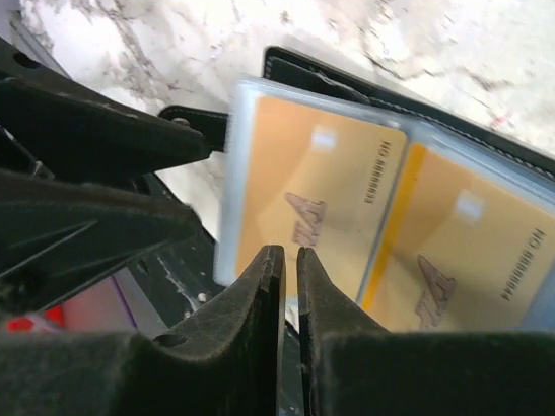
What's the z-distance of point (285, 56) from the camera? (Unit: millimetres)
190 mm.

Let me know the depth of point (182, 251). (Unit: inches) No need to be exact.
13 in.

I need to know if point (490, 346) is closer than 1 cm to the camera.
No.

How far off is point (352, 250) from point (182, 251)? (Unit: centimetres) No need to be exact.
19 cm.

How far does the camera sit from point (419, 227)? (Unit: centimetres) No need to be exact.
15 cm.

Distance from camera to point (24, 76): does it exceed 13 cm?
Yes.

